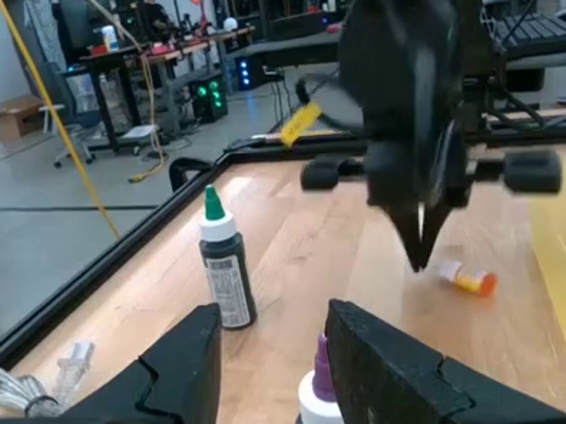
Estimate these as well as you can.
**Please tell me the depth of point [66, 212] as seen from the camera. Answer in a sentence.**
The depth of point [66, 212] is 3.09m.

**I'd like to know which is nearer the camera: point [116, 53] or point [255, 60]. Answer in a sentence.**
In the depth comparison of point [116, 53] and point [255, 60], the closer one is point [255, 60].

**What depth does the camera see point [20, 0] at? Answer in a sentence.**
In camera coordinates, point [20, 0] has a depth of 4.64m.

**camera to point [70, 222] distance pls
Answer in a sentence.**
Point [70, 222] is at a depth of 2.91m.

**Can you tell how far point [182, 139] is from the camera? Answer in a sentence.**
In camera coordinates, point [182, 139] has a depth of 4.12m.

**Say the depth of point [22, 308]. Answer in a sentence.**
The estimated depth of point [22, 308] from the camera is 1.99m.

